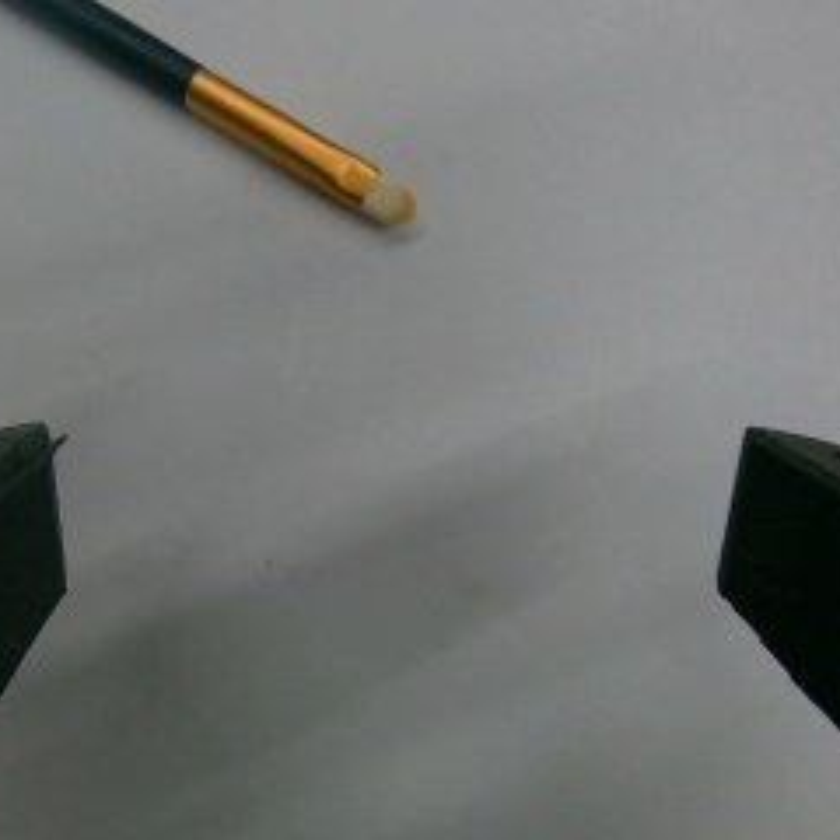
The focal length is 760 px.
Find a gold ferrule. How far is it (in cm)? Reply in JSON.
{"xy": [264, 131], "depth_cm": 13.0}
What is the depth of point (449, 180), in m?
0.138
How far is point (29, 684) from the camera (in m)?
0.113
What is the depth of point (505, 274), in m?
0.135
